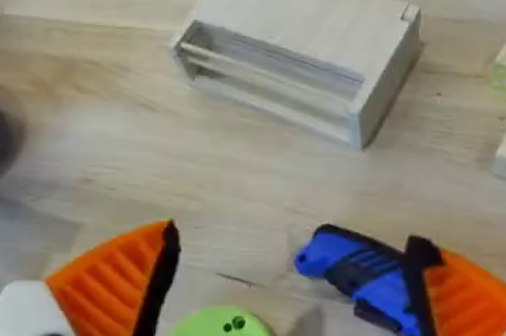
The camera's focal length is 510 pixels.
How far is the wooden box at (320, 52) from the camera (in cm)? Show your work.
Physical size ≈ 19.1 cm
Edges: (196, 4), (401, 83)
Apparent size = √((401 - 196)² + (83 - 4)²) = 220 px
Depth = focal length × physical size / apparent size = 510 × 19.1 / 220 = 44.3 cm
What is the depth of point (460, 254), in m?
0.376
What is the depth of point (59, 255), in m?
0.443
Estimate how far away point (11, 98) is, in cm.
52.5
